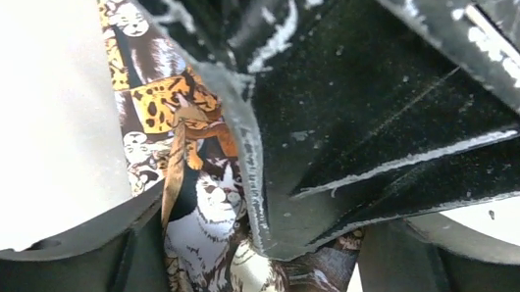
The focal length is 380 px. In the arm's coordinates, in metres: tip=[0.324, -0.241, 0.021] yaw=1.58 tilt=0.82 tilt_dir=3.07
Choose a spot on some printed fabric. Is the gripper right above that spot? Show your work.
Printed fabric: at (230, 291)
Where the gripper would land: (271, 172)
Error right in the picture ≈ -0.015 m
Error up in the picture ≈ -0.025 m
Picture right, in the arm's axes = (cos(yaw), sin(yaw)) = (cos(1.58), sin(1.58)) = (-0.009, 1.000)
Picture up, in the arm's axes = (-sin(yaw), cos(yaw)) = (-1.000, -0.009)
Move = error right × picture right + error up × picture up = -0.015 × (-0.009, 1.000) + (-0.025) × (-1.000, -0.009) = (0.025, -0.015) m
New position = tip + move = (0.324, -0.241) + (0.025, -0.015) = (0.349, -0.256) m
Distance to move = √(0.025² + (-0.015)²) = 0.029 m
Lined up (within 0.02 m)? 0.029 ≥ 0.02, so no
